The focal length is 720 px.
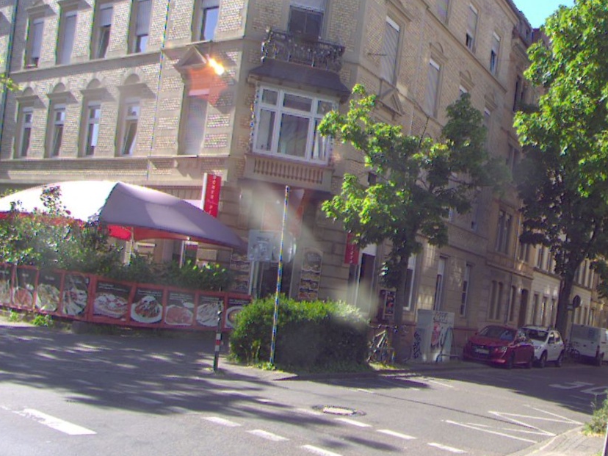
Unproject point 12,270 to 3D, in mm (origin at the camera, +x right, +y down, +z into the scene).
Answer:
(-6833, 1059, 18981)

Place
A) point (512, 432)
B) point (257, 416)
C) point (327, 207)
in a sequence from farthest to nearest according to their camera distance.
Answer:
1. point (327, 207)
2. point (512, 432)
3. point (257, 416)

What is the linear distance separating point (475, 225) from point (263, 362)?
21728mm

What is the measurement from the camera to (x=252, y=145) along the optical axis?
74.1 ft

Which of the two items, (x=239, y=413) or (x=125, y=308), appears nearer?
(x=239, y=413)

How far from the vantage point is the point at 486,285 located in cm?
3504

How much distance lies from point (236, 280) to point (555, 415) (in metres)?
12.3

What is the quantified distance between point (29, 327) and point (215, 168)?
8.00 m

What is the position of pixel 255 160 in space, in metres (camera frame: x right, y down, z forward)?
(-1.34, -1.88, 22.54)

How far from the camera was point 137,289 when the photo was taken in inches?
695

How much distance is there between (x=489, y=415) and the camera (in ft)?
38.2

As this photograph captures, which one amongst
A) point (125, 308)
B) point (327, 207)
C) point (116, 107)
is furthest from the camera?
point (116, 107)

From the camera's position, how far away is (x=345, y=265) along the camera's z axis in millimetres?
23775

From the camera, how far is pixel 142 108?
89.0ft

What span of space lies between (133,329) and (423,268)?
45.9ft

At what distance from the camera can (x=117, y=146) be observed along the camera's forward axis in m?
28.0

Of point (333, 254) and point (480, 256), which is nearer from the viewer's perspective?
point (333, 254)

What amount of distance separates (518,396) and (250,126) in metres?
12.2

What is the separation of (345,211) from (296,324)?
5.40 metres

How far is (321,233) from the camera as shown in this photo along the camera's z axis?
23.3 m

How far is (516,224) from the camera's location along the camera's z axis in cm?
3828

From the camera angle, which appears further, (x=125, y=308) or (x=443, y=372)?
(x=443, y=372)

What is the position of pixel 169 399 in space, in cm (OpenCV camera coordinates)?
(-171, 215, 970)
